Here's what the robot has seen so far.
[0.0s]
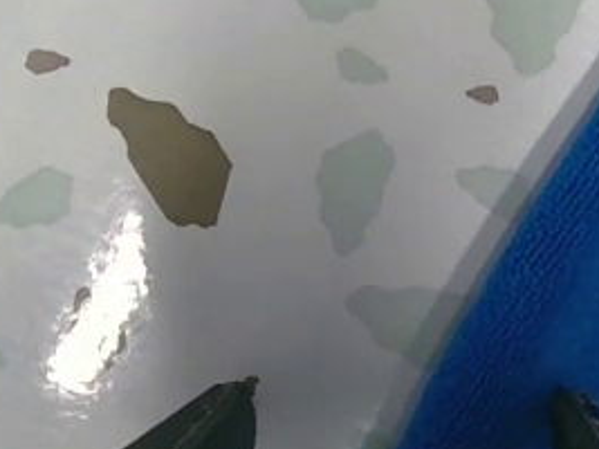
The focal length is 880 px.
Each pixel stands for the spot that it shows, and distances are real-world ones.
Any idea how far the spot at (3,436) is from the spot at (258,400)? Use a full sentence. The segment joining the spot at (3,436) and the spot at (258,400) has a length of 4.4 centimetres.
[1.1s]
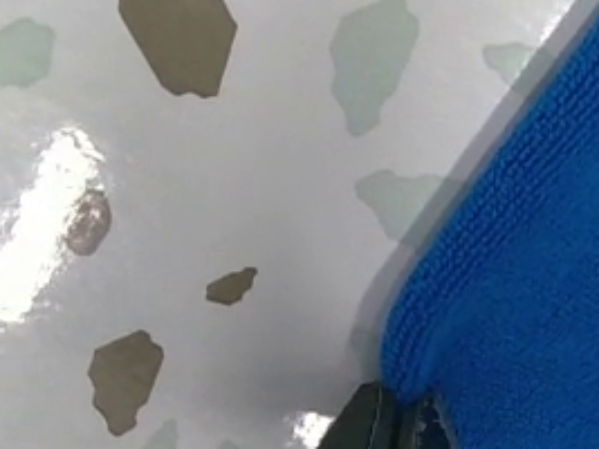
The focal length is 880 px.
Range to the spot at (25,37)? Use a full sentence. Along the camera's viewing axis, the spot at (25,37) is 13.0 centimetres out.
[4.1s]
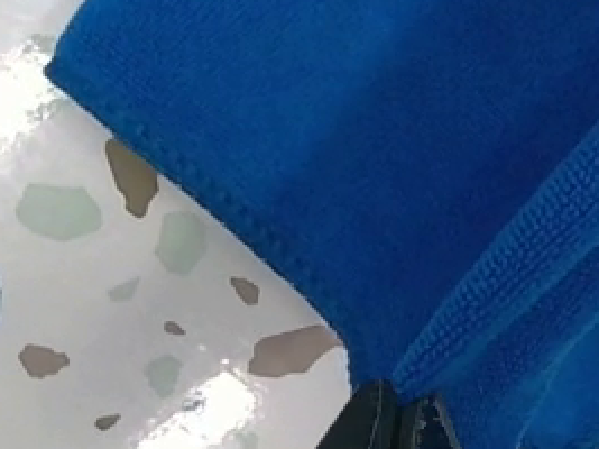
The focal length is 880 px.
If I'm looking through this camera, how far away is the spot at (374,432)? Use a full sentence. From the viewpoint of this photo, the spot at (374,432) is 11.6 centimetres away.
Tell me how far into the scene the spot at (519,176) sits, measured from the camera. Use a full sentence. In camera coordinates, the spot at (519,176) has a depth of 20.6 centimetres.
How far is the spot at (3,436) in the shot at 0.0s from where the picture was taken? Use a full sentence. From the lens, the spot at (3,436) in the shot at 0.0s is about 15.9 centimetres away.
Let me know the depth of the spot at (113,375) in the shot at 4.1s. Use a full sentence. The camera is separated from the spot at (113,375) in the shot at 4.1s by 22.6 centimetres.
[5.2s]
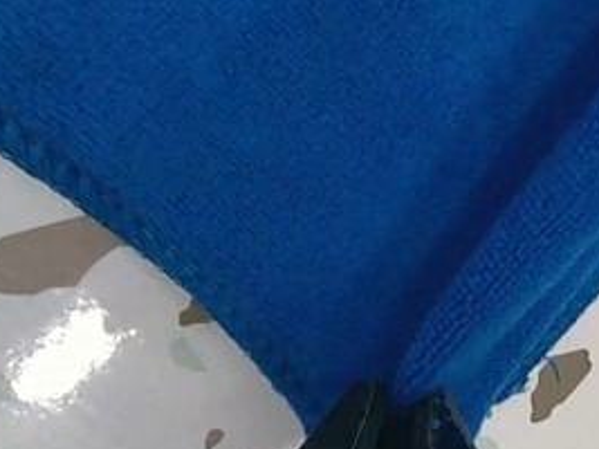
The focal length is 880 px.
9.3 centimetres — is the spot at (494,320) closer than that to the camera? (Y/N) N.
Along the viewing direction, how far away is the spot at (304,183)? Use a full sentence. The spot at (304,183) sits 14.7 centimetres from the camera.
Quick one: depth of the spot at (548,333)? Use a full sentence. The spot at (548,333) lies at roughly 16.1 centimetres from the camera.
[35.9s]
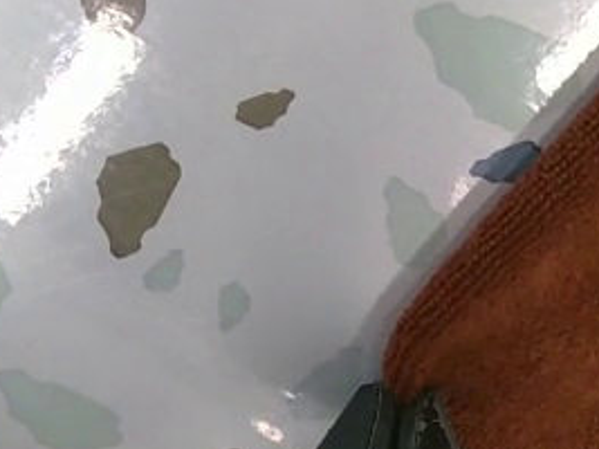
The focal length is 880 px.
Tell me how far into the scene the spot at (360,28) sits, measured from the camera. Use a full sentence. The camera sees the spot at (360,28) at a depth of 12.6 centimetres.
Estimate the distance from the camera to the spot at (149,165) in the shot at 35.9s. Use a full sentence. From the lens, the spot at (149,165) in the shot at 35.9s is about 13.5 centimetres away.
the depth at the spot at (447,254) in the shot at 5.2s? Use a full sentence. Relative to the camera, the spot at (447,254) in the shot at 5.2s sits at a depth of 15.1 centimetres.
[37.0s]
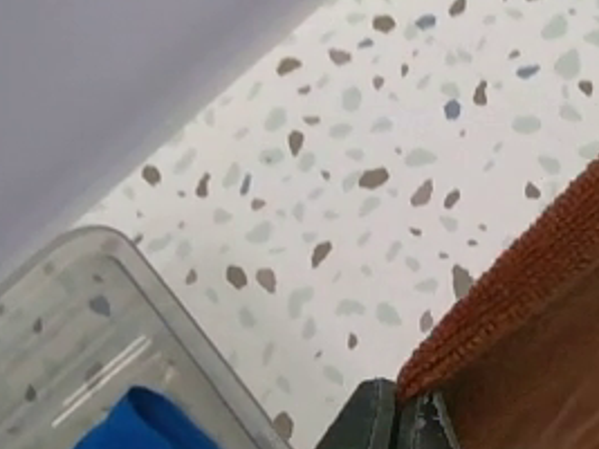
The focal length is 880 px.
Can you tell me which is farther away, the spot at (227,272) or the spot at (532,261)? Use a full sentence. Of the spot at (227,272) and the spot at (532,261), the one farther from the camera is the spot at (227,272).
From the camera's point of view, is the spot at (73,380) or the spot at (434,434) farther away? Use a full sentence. Looking at the spot at (434,434) and the spot at (73,380), the one further back is the spot at (73,380).
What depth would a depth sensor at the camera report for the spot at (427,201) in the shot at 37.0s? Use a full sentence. The distance from the camera to the spot at (427,201) in the shot at 37.0s comes out to 56.6 centimetres.
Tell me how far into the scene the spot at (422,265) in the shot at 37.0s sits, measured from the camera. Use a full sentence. The photo places the spot at (422,265) in the shot at 37.0s at a depth of 54.7 centimetres.
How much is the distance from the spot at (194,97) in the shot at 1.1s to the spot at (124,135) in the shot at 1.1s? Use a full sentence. The 3D distance between the spot at (194,97) in the shot at 1.1s and the spot at (124,135) in the shot at 1.1s comes to 1.2 centimetres.
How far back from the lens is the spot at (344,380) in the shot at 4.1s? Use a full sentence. The camera is separated from the spot at (344,380) in the shot at 4.1s by 22.9 centimetres.
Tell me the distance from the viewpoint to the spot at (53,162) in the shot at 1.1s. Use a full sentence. The range from the camera to the spot at (53,162) in the shot at 1.1s is 13.6 centimetres.
